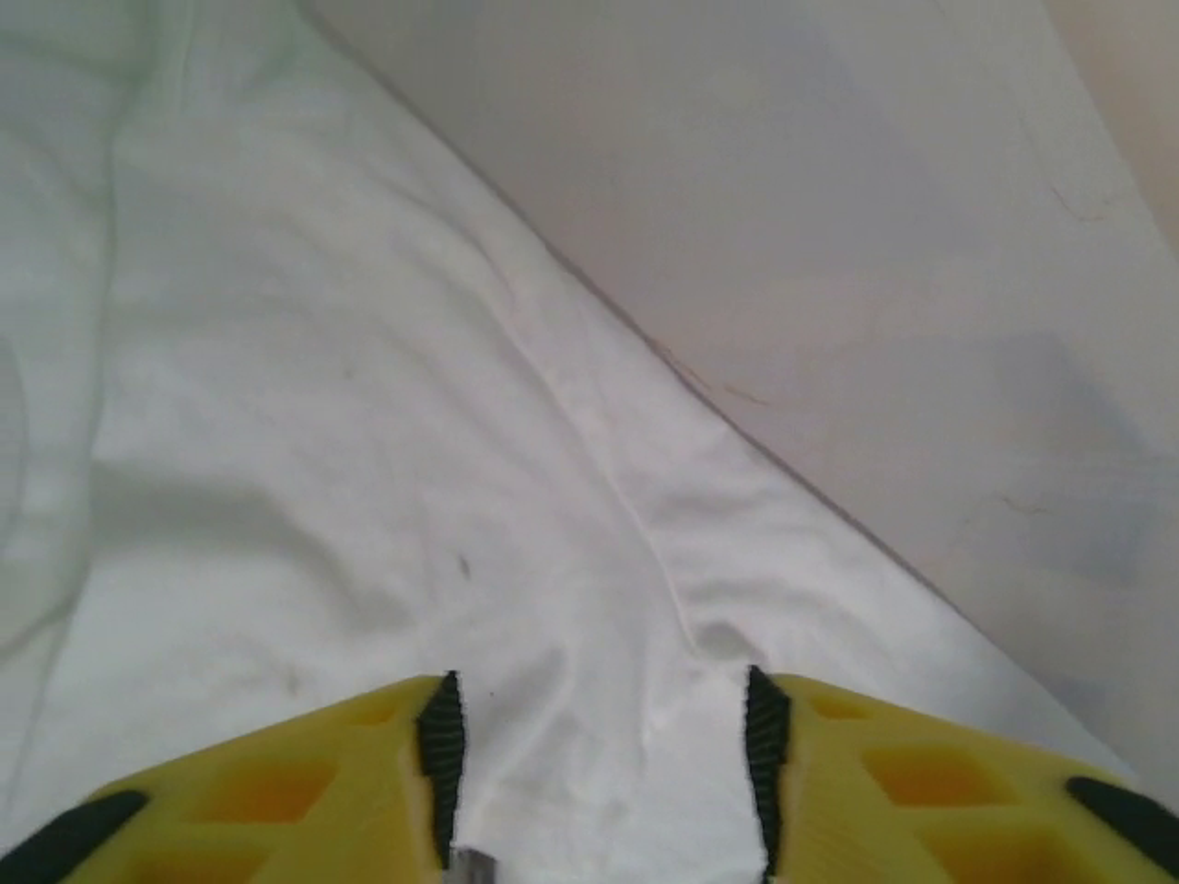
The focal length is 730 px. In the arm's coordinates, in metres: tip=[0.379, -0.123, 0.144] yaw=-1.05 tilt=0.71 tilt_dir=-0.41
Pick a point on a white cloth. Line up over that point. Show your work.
White cloth: at (391, 459)
Where the gripper would land: (340, 553)
Offset right in the image ≈ 0.014 m
Offset up in the image ≈ 0.025 m
Image right, in the arm's axes = (cos(yaw), sin(yaw)) = (cos(-1.05), sin(-1.05)) = (0.498, -0.867)
Image up, in the arm's axes = (-sin(yaw), cos(yaw)) = (0.867, 0.498)
Move = offset right × image right + offset up × image up = 0.014 × (0.498, -0.867) + 0.025 × (0.867, 0.498) = (0.029, 0.000) m
New position = tip + move = (0.379, -0.123) + (0.029, 0.000) = (0.408, -0.123) m
Length of the move = √(0.029² + 0.000²) = 0.029 m
Lined up before the move (within 0.02 m)? 0.029 ≥ 0.02, so no
